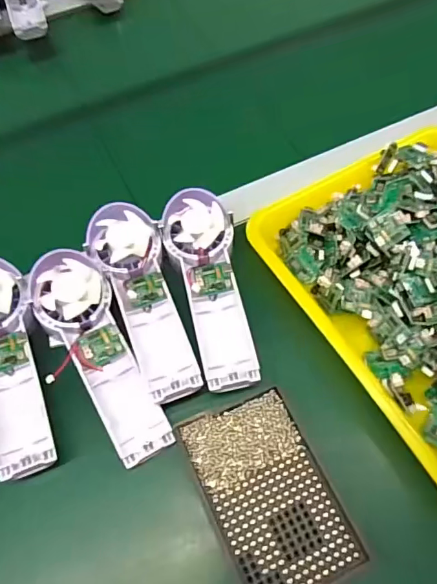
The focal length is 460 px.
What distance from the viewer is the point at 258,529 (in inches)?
12.51

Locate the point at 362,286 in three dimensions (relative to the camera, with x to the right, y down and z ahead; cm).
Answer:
(12.4, -0.5, 39.8)

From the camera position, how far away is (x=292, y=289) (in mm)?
388

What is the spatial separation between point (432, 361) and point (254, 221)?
7.54 inches

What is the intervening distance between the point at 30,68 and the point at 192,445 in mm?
653

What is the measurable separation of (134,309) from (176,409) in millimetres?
88

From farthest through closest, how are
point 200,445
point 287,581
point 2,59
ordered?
point 2,59
point 200,445
point 287,581

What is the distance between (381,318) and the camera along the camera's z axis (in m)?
0.388

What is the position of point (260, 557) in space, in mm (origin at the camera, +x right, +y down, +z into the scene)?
(28, 178, 309)

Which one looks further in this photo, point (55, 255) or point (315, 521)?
point (55, 255)

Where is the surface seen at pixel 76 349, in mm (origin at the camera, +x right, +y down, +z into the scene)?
(-112, 45, 365)

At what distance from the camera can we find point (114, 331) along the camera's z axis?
1.242 feet

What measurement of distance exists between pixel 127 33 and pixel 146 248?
1.528 ft

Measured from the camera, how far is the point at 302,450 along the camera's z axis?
13.42 inches

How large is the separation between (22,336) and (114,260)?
97 millimetres

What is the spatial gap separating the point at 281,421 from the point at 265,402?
0.018 meters

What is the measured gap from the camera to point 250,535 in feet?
1.037

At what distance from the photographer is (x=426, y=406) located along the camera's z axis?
36.2cm

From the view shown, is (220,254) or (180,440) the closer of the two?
(180,440)

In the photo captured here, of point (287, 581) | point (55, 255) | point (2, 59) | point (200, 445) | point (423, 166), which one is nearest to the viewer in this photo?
point (287, 581)

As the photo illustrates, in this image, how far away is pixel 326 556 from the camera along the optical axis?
1.013 feet

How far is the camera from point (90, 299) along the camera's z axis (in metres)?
0.376

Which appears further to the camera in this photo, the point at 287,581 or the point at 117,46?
the point at 117,46
